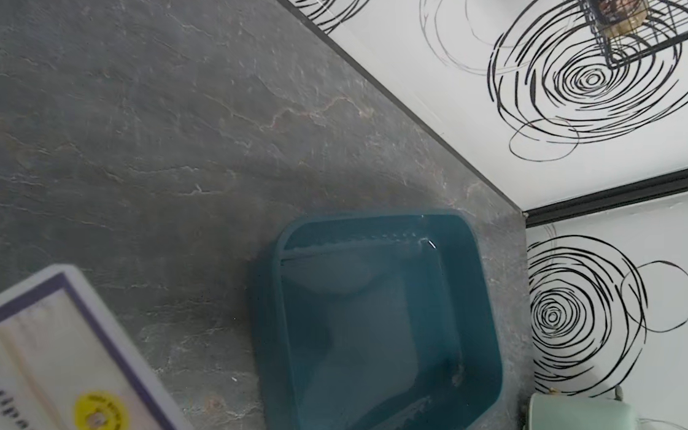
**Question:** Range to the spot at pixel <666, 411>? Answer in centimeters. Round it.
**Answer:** 65 cm

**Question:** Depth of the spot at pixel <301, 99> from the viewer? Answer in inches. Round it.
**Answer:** 20 in

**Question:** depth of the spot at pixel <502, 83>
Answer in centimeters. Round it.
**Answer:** 64 cm

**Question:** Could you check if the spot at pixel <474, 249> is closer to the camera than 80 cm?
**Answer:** yes

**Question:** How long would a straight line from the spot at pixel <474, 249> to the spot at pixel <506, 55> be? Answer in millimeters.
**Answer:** 274 mm

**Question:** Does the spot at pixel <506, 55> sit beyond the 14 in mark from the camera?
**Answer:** yes

